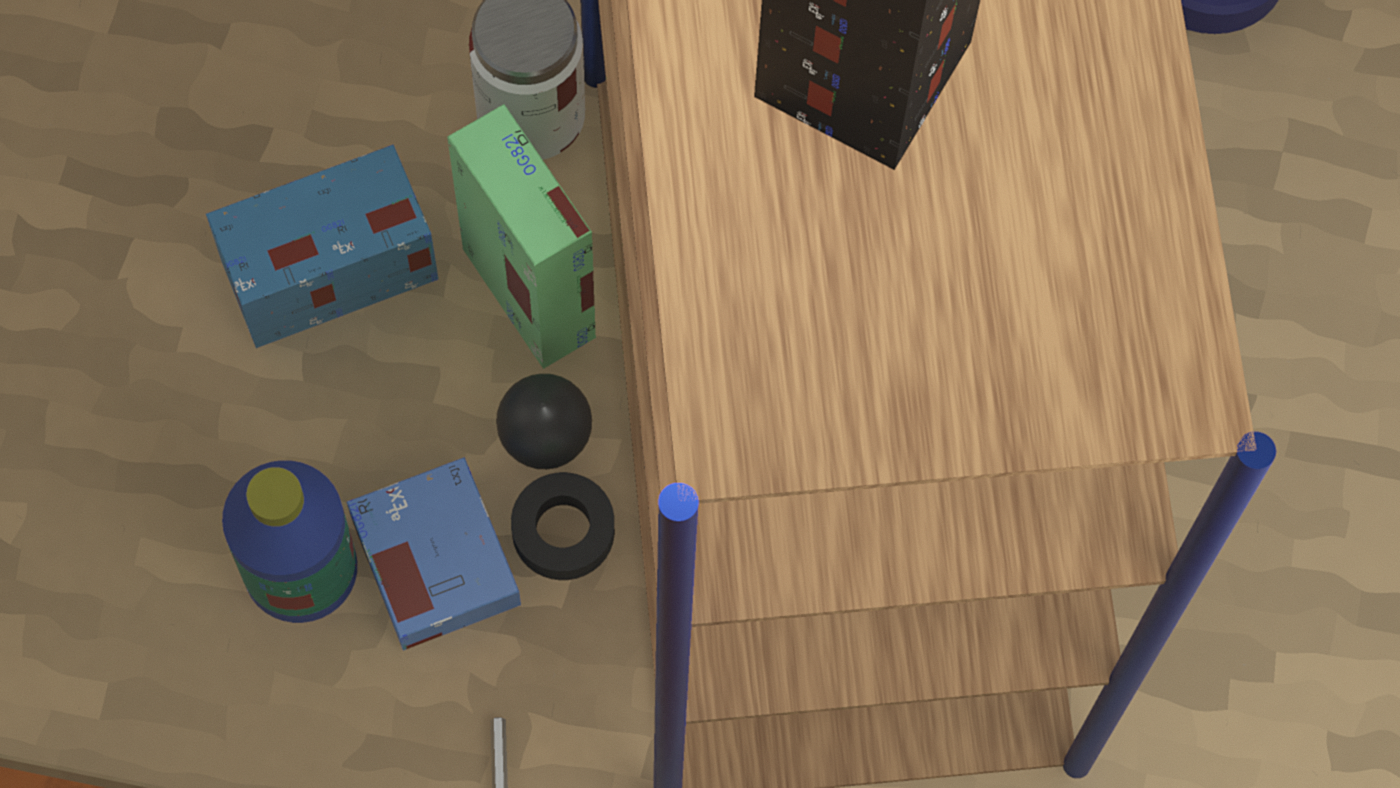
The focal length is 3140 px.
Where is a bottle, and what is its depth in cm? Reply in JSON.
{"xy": [290, 541], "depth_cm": 173.1}
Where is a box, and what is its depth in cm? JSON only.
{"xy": [524, 236], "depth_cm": 174.1}
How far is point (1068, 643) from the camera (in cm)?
164.1
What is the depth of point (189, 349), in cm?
189.2
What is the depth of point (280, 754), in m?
1.808
